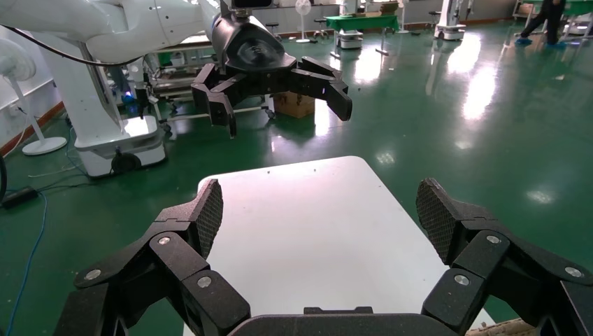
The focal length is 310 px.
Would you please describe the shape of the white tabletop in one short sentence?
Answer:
The white tabletop looks rectangular with rounded corners.
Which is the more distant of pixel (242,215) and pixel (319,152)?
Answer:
pixel (319,152)
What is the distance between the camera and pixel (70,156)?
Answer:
approx. 8 ft
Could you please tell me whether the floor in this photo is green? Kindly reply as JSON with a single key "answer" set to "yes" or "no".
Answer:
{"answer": "yes"}
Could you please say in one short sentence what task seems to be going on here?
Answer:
No handling task is evident yet, as the grippers are open and empty around a bare white surface.
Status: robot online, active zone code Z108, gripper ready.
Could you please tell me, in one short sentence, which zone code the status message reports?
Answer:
The reported zone code is Z108.
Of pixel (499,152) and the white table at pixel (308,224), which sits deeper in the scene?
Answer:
pixel (499,152)
